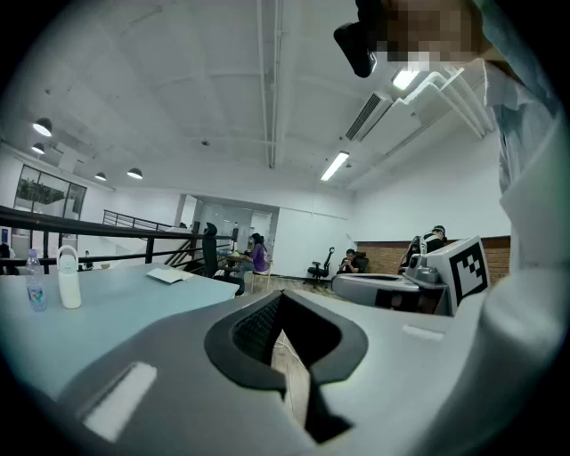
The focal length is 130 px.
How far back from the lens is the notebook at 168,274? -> Approximately 0.77 m
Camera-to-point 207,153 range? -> Approximately 4.15 m
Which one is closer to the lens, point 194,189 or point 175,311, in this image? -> Point 175,311
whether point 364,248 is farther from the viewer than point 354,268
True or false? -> True
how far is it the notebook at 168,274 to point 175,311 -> Approximately 0.45 m
